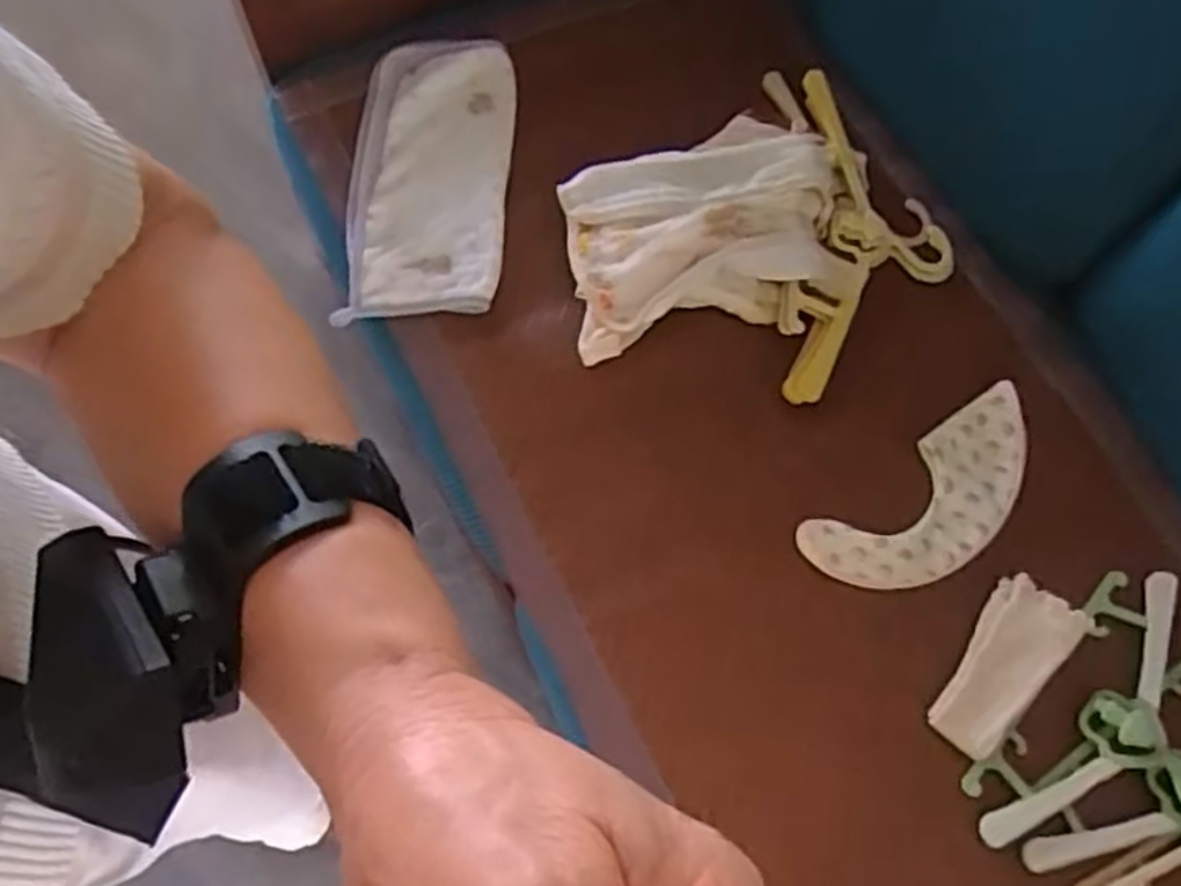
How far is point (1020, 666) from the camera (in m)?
0.656
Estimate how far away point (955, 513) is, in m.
0.686
